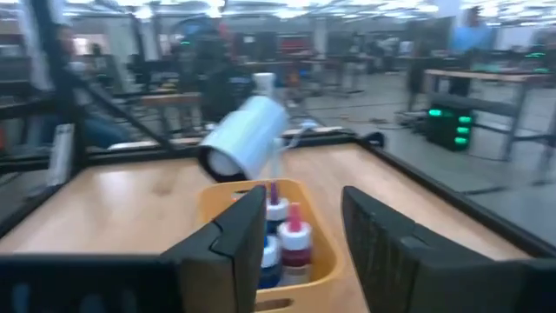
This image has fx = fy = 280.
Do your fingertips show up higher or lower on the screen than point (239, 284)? Higher.
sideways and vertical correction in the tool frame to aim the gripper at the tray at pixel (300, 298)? 0.2 inches to the right, 4.9 inches down.
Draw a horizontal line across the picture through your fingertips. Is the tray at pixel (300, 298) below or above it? Below.
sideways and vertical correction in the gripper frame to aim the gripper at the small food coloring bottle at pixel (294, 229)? 0.1 inches to the right, 3.5 inches down.
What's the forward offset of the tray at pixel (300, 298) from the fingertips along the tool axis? About 2.8 inches.
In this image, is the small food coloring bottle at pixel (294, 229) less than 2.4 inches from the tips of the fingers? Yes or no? no
